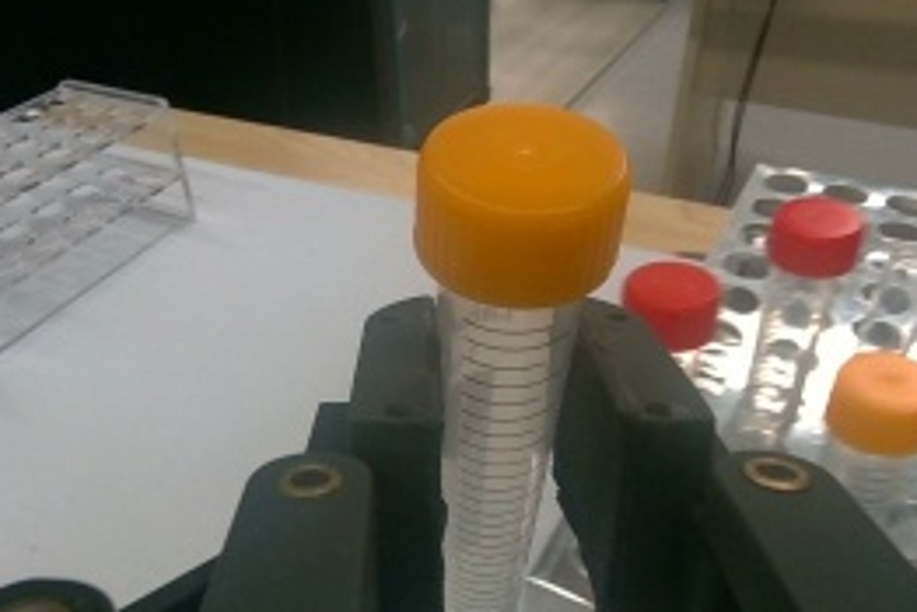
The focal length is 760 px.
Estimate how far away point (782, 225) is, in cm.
18.0
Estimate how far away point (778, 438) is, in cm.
21.2
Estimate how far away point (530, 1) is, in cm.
309.5
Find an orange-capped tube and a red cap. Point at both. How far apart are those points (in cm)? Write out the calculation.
Orange-capped tube: pixel (523, 169), depth ≈ 6.5 cm
Red cap: pixel (817, 222), depth ≈ 17.7 cm
Gap in the image plane ≈ 8.2 cm
Depth gap = 17.7 − 6.5 = 11.2 cm
Total distance = √(gap in the image plane² + depth gap²) = √(8.2² + 11.2²) = 13.9 cm
